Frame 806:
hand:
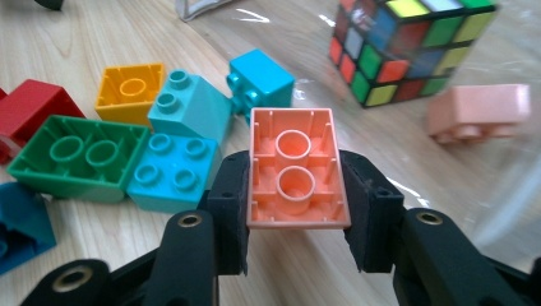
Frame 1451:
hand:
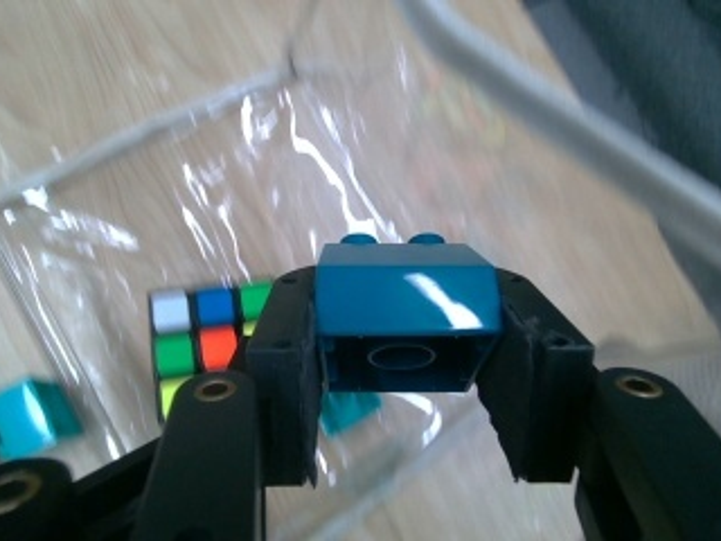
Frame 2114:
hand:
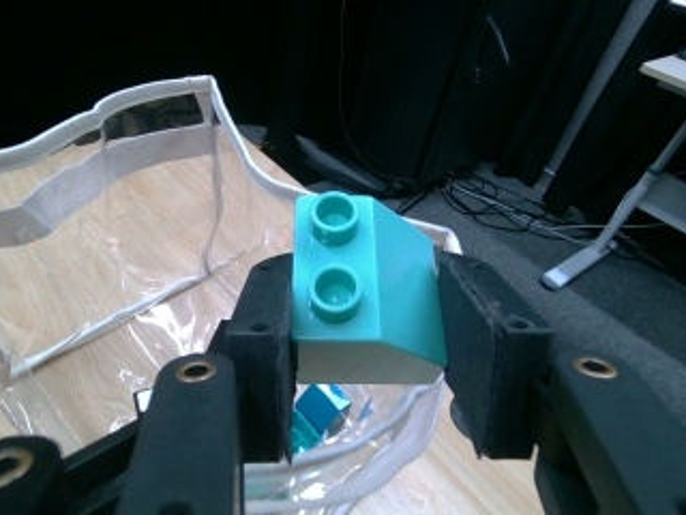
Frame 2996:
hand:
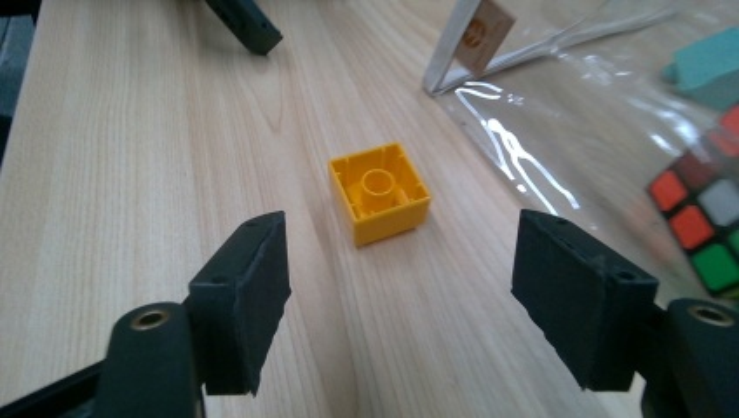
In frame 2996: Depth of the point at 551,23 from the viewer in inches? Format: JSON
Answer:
{"value_in": 10.0}
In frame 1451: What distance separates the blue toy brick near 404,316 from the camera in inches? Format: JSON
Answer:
{"value_in": 3.3}
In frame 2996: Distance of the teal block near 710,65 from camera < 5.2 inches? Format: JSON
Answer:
{"value": false}
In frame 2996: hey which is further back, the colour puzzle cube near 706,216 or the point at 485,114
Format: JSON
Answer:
{"value": "point at 485,114"}
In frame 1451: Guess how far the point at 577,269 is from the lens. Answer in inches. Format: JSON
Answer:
{"value_in": 12.6}
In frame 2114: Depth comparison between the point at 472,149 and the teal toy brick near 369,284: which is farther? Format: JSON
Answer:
{"value": "point at 472,149"}
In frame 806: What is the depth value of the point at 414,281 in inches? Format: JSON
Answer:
{"value_in": 2.6}
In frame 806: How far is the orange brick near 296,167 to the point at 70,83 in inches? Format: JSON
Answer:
{"value_in": 6.6}
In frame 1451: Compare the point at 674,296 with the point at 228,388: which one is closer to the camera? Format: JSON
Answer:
{"value": "point at 228,388"}
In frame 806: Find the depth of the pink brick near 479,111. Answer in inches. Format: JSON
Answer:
{"value_in": 5.1}
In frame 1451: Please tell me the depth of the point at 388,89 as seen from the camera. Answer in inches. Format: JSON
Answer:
{"value_in": 12.8}
